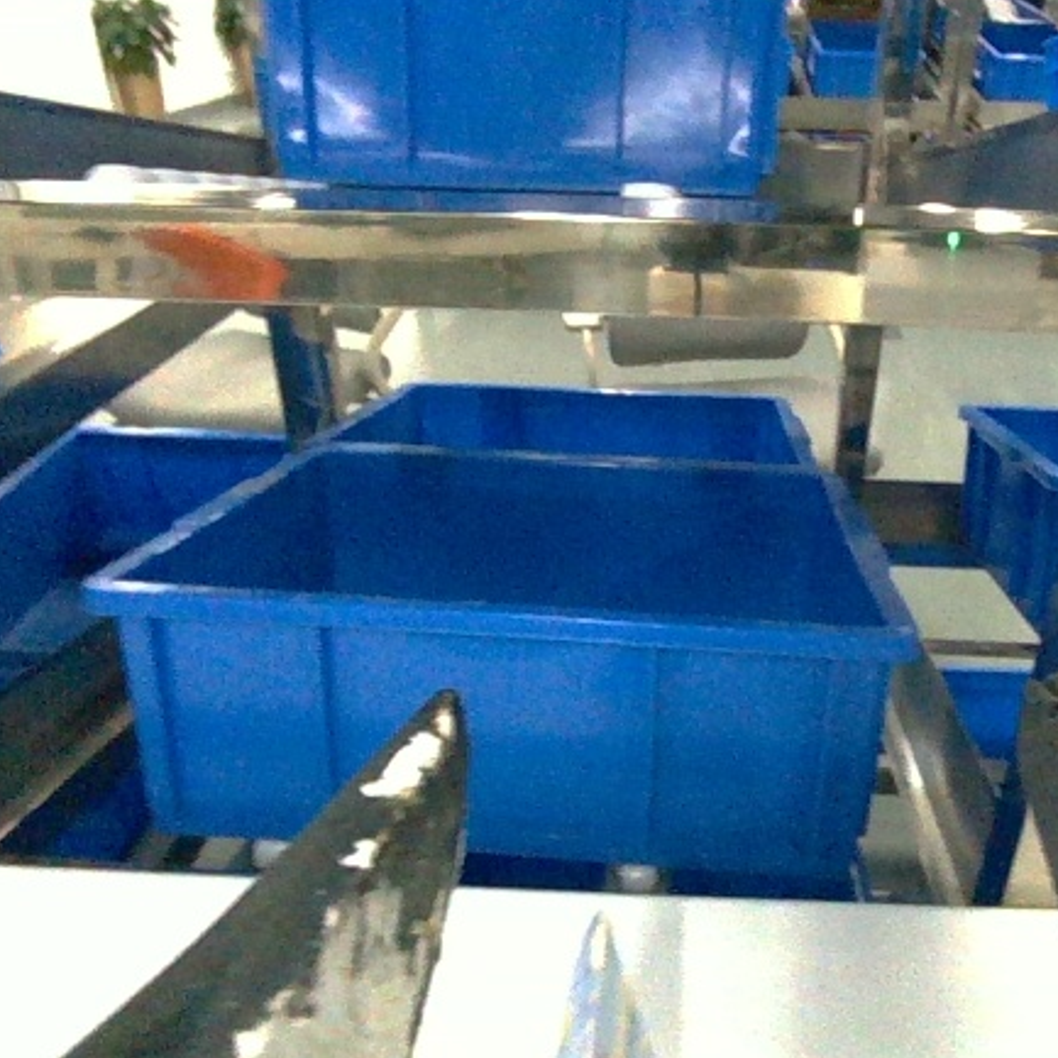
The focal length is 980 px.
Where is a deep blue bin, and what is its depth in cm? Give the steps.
Pixel: (472, 37)
Opposite edges: (267, 42), (785, 42)
Size in pixels = 785 - 267 = 518 px
Physical size ≈ 31.3 cm
Distance from the camera = focal length × physical size / size in pixels = 980 × 31.3 / 518 = 59.2 cm
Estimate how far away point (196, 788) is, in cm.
57.0
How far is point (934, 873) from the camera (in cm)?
67.0
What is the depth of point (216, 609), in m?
0.528
